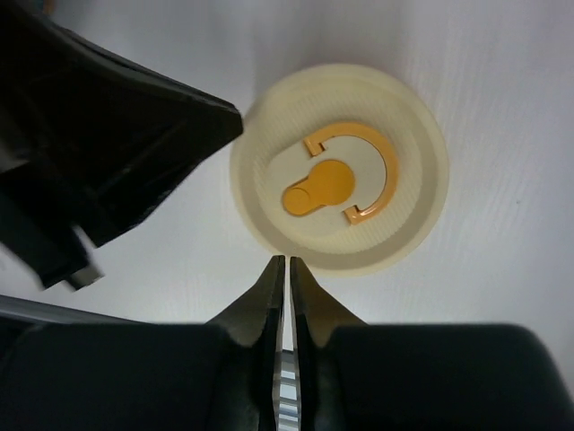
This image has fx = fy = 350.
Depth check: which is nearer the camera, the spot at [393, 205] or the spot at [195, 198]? The spot at [393, 205].
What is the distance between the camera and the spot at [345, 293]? 11.3 inches.
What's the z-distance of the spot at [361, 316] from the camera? 11.6 inches.
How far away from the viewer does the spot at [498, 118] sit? 8.3 inches.
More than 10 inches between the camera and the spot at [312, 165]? Nope.
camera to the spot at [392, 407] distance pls 1.2 inches.
